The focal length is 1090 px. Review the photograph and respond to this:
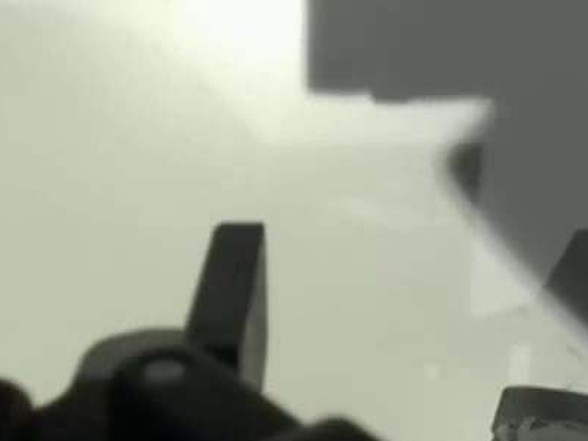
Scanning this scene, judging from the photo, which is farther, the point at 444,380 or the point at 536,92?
the point at 444,380

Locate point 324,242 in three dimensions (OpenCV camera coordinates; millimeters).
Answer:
(7, 5, 261)

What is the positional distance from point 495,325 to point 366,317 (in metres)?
0.031

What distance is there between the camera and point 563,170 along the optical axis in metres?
0.246

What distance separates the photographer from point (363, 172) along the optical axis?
0.829ft

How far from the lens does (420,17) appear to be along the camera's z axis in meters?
0.237

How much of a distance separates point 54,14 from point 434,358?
122mm

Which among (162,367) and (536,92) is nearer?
(162,367)

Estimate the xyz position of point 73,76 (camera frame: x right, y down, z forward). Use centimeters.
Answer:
(-5.1, -3.4, 25.3)

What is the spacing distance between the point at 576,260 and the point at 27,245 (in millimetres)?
132

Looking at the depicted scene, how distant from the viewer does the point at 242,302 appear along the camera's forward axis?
0.133 meters

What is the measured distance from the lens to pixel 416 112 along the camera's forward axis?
0.246 metres

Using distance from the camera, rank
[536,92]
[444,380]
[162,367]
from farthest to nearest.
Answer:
[444,380] > [536,92] > [162,367]

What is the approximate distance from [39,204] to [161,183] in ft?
0.101

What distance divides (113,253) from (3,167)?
3.3 centimetres

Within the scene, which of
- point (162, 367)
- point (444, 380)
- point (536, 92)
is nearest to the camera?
point (162, 367)

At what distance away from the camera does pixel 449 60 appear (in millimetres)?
240

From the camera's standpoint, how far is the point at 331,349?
0.890 feet

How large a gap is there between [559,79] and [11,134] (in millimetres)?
128

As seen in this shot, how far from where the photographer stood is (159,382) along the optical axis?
0.116 meters

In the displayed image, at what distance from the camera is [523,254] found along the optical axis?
25.5cm

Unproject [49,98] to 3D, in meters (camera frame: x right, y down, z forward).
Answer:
(-0.057, -0.029, 0.256)

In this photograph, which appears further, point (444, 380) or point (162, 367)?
point (444, 380)
